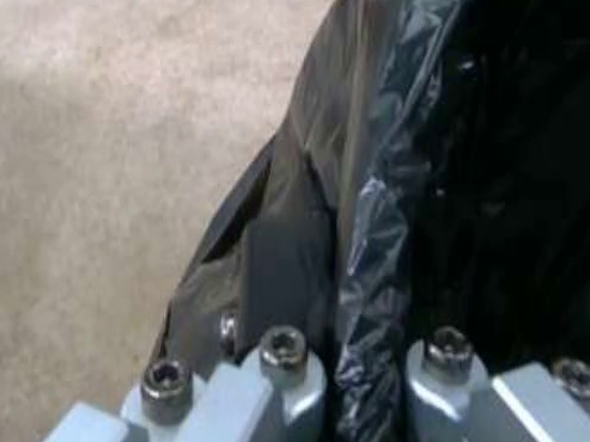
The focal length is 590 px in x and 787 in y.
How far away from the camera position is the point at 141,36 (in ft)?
3.553

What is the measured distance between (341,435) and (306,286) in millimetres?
23

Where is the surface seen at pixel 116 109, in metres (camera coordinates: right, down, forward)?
(-0.291, -0.137, 0.943)

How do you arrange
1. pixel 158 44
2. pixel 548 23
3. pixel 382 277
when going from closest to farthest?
pixel 382 277
pixel 548 23
pixel 158 44

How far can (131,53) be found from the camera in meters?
1.046

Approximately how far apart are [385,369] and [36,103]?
0.959 m

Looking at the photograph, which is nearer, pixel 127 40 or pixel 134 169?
pixel 134 169

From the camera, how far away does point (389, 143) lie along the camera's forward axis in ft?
0.352

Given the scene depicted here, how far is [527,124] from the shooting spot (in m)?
0.185

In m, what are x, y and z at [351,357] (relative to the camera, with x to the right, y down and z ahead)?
(0.010, 0.018, 0.103)

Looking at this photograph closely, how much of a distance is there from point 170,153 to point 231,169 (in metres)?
0.103

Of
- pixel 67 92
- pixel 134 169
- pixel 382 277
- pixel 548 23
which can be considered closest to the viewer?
pixel 382 277

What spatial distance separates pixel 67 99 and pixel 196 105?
21.3cm

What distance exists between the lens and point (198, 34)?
3.606 ft

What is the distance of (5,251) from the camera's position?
0.744 meters

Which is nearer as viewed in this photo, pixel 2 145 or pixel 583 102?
pixel 583 102

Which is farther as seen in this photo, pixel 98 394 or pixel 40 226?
pixel 40 226

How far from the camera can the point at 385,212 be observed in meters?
0.106

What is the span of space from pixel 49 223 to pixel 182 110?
0.264m

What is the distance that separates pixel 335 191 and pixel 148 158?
0.773 m

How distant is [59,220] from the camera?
0.782 meters

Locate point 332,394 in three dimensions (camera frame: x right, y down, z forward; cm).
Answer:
(0.6, 2.3, 10.4)

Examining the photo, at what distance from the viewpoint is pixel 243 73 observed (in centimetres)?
102.1
